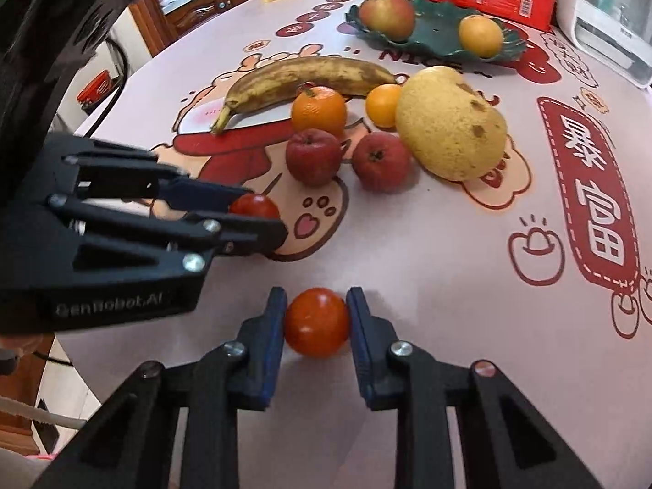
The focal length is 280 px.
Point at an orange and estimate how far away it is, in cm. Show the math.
Position in the image: (318, 108)
Opposite edges: (292, 106), (347, 114)
Size in the image = √((347 − 292)² + (114 − 106)²) = 56 px
Physical size ≈ 3.7 cm
Distance = focal length × physical size ÷ size in the image = 280 × 3.7 ÷ 56 = 18.5 cm
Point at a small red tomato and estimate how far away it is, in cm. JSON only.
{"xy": [316, 319], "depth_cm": 10.5}
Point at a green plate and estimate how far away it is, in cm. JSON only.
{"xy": [438, 19], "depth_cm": 30.4}
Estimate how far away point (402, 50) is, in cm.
26.5
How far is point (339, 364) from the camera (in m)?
0.119
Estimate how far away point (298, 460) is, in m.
0.095
